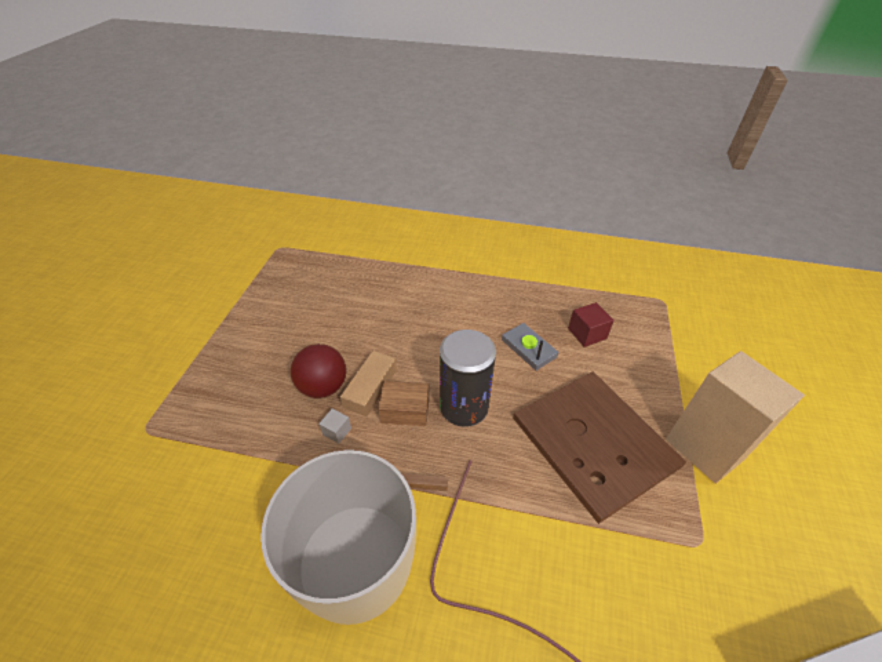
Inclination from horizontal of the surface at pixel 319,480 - 87 degrees
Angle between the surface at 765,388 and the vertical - 90 degrees
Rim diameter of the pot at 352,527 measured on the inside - 13 cm
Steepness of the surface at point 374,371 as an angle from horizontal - 0 degrees
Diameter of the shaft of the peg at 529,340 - 2 cm
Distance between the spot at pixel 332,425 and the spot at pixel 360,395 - 5 cm
